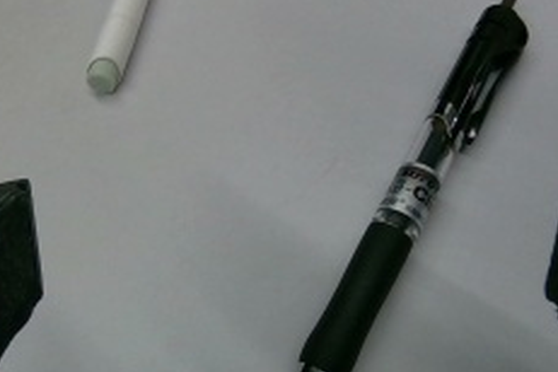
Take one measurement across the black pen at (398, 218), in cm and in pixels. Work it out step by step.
Actual size ≈ 1.1 cm
Edges: (380, 209), (420, 231)
Size in pixels = √((420 − 380)² + (231 − 209)²) = 46 px
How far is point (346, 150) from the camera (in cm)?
15.5
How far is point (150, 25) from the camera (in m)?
0.208
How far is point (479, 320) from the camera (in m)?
0.121
